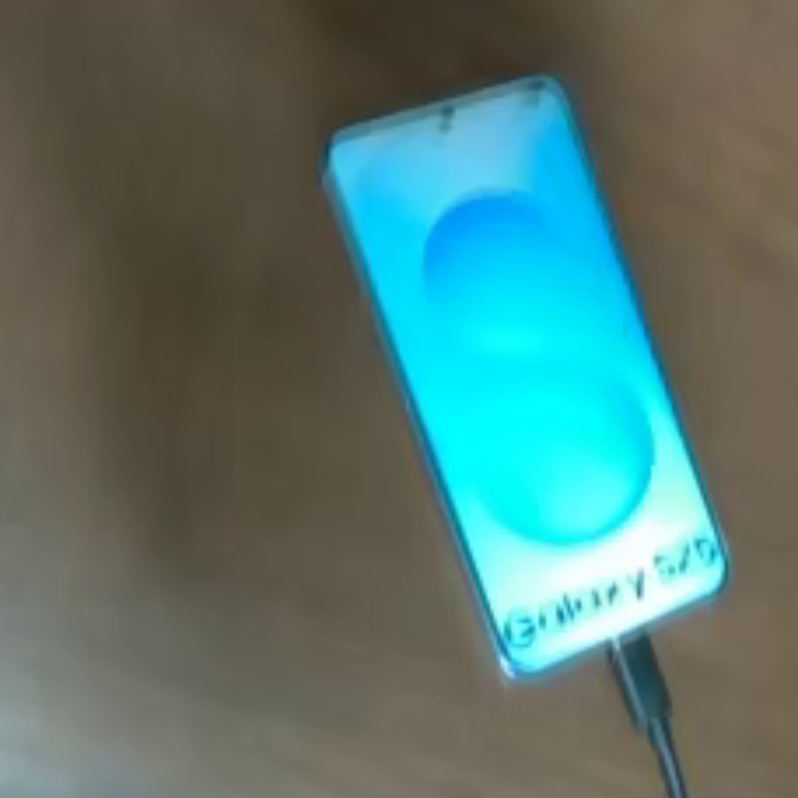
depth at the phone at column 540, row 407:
11.5 in
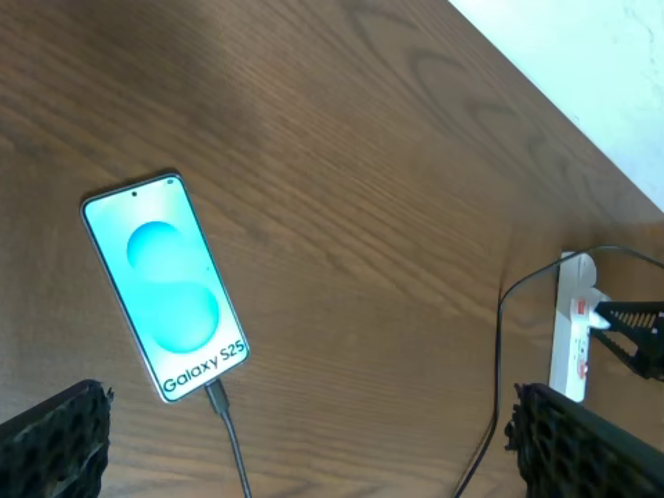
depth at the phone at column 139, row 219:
11.6 in
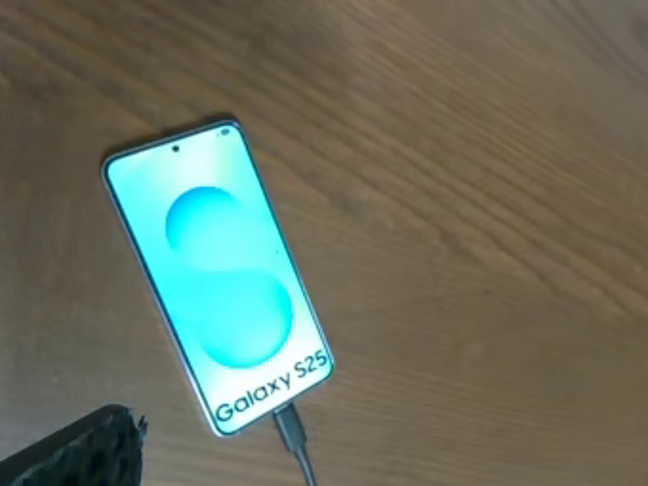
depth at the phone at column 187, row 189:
11.6 in
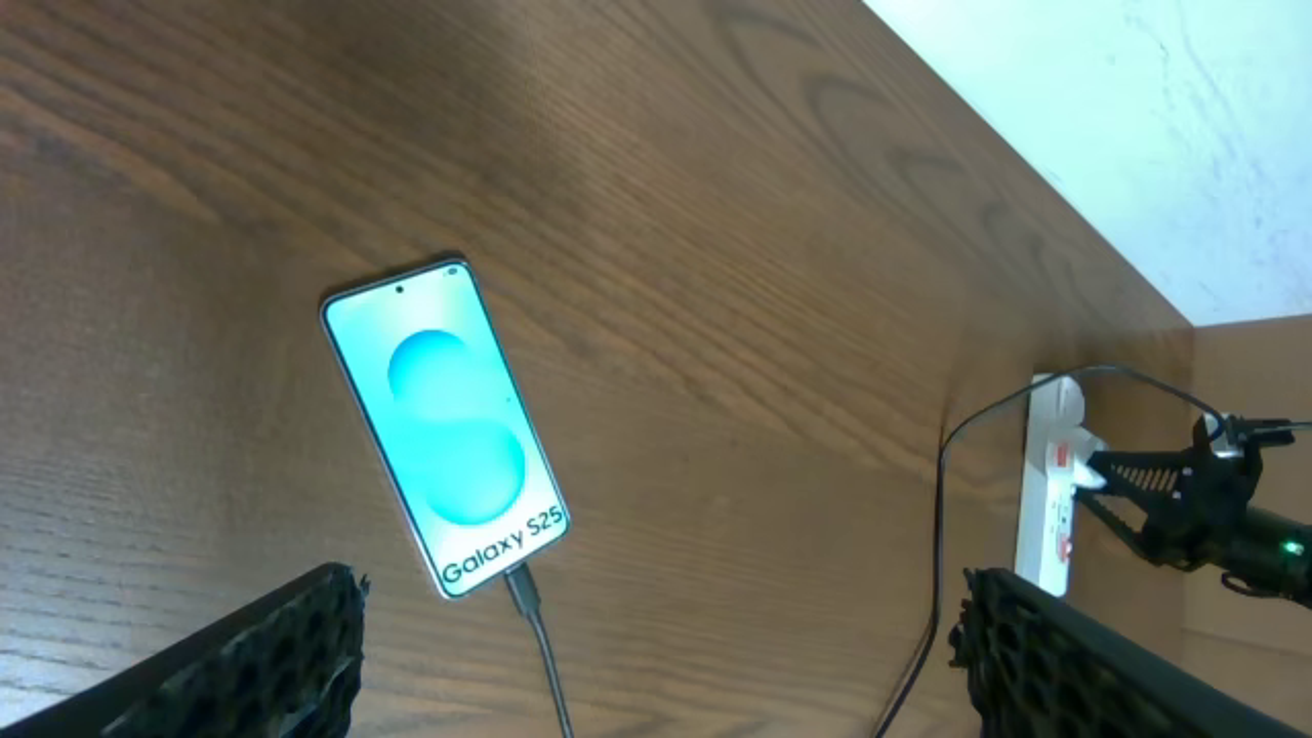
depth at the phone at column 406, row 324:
11.6 in
